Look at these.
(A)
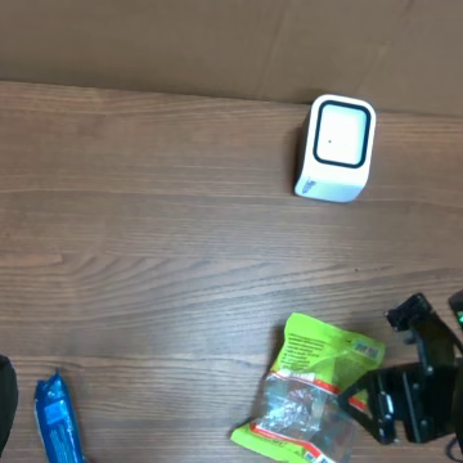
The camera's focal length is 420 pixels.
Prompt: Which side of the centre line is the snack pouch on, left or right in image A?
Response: right

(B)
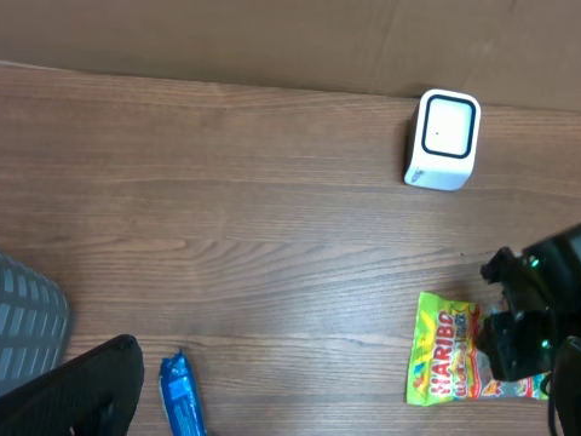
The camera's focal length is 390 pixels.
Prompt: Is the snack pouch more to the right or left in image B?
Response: right

